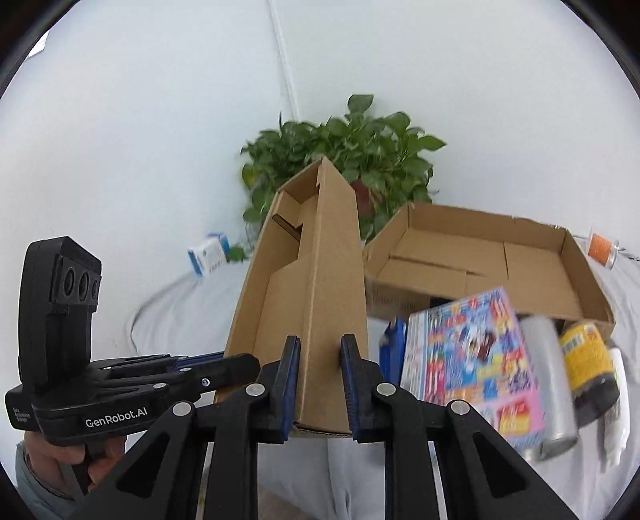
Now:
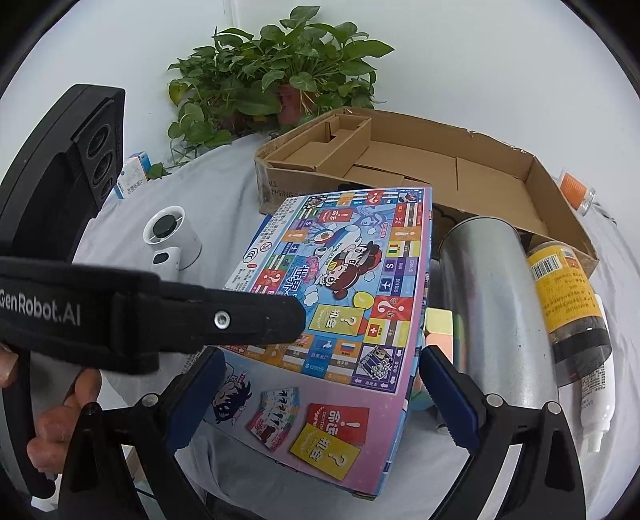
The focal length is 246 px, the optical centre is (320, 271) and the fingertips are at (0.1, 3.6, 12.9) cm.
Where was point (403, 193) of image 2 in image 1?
[488, 296]
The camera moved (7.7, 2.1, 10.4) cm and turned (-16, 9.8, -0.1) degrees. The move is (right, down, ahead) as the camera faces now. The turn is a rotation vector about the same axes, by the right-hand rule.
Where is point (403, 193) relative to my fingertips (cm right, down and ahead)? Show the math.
Same point in image 1: (488, 296)
Lens distortion: too large to triangulate
Depth ≈ 16.9 cm
Right of the camera ≈ 6.2 cm
Down from the camera ≈ -5.9 cm
Offset = (right, down, depth) − fingertips = (6.2, -5.9, 16.9) − (0.1, 3.6, 12.9) = (6.1, -9.5, 4.0) cm
Between the fingers? no
